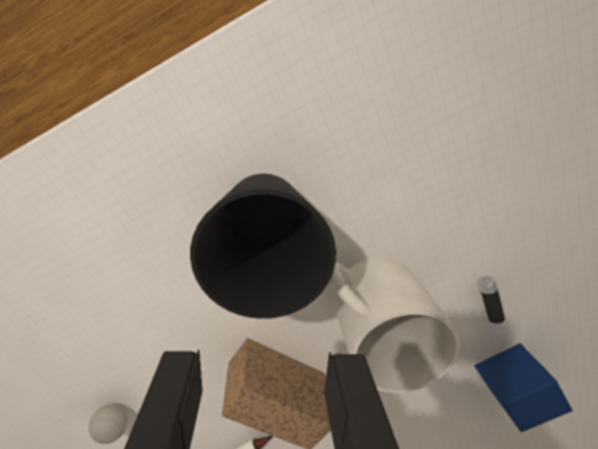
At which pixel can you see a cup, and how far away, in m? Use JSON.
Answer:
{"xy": [263, 249], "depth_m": 0.291}

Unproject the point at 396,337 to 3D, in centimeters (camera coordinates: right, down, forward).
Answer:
(9.1, 11.0, 33.1)

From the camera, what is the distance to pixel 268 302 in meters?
0.236

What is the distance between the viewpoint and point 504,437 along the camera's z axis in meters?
0.438

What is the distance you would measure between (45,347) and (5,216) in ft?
0.479

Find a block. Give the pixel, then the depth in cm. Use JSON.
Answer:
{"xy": [523, 387], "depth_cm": 33.9}

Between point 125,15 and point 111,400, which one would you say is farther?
point 125,15

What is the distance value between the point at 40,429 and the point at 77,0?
1003 millimetres

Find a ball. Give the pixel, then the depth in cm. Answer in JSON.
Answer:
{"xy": [107, 423], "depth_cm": 33.2}

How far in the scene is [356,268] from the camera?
0.317 meters

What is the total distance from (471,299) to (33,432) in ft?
1.712

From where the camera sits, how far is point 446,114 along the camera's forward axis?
0.919ft

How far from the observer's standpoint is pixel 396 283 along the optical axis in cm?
28.3

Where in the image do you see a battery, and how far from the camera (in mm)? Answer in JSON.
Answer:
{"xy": [491, 299], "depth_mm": 335}

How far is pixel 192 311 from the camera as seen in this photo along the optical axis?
1.069 ft

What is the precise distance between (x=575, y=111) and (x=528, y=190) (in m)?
0.064

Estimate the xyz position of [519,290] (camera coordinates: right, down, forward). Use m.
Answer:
(0.212, 0.067, 0.351)

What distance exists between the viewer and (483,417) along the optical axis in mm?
420

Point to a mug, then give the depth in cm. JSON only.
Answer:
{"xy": [396, 341], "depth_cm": 32.7}

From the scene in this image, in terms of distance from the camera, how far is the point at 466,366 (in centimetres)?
38.5

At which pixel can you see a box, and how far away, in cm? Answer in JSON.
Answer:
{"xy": [276, 395], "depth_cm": 29.9}
